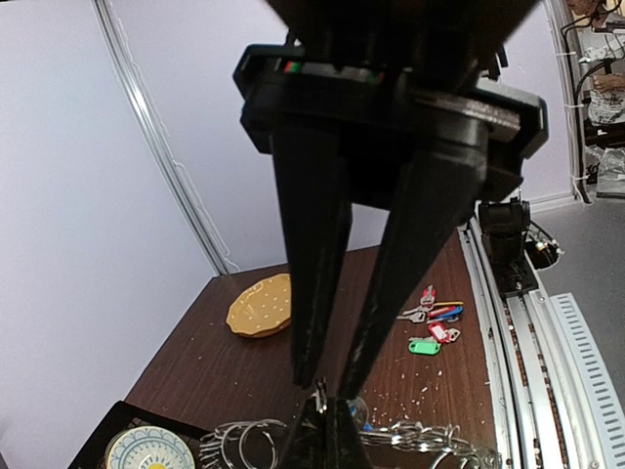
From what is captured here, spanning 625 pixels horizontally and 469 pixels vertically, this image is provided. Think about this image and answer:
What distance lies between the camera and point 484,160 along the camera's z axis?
0.08 meters

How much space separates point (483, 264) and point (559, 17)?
21.19 inches

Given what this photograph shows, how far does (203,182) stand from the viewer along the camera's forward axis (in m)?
0.87

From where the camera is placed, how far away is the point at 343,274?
0.72m

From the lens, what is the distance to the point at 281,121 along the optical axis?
0.289ft

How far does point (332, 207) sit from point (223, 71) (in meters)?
0.76

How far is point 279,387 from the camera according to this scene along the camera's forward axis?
1.616ft

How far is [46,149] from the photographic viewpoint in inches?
20.14

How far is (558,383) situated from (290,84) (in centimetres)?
43.4

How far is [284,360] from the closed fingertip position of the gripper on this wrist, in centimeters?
48.2

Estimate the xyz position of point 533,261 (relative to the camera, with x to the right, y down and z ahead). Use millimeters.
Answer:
(382, 31, 509)

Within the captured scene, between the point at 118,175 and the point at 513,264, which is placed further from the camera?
the point at 118,175

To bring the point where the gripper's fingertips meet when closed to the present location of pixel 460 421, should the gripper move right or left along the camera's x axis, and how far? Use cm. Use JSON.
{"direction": "right", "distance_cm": 16.6}

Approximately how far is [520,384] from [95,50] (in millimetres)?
1148

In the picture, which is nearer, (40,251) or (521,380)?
(521,380)

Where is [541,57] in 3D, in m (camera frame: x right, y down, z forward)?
(0.459, -0.391, 0.505)

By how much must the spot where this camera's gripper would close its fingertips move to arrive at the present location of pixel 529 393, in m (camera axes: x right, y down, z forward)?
(0.256, 0.132, 0.229)

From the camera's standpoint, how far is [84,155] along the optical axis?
606 millimetres

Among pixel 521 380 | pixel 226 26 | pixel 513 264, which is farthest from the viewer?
pixel 226 26

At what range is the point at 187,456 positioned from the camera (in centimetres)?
35.1

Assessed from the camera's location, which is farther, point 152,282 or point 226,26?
point 152,282

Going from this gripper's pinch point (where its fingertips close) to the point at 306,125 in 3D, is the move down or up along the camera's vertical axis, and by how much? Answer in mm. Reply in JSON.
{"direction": "up", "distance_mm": 85}

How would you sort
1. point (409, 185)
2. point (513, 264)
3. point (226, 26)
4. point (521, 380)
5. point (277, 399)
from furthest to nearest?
point (226, 26), point (513, 264), point (277, 399), point (521, 380), point (409, 185)

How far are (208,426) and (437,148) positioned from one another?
538 mm

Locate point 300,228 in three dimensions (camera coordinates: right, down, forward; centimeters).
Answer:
(-0.6, -0.4, 8.9)

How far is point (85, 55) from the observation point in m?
0.60

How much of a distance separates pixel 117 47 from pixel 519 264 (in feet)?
3.61
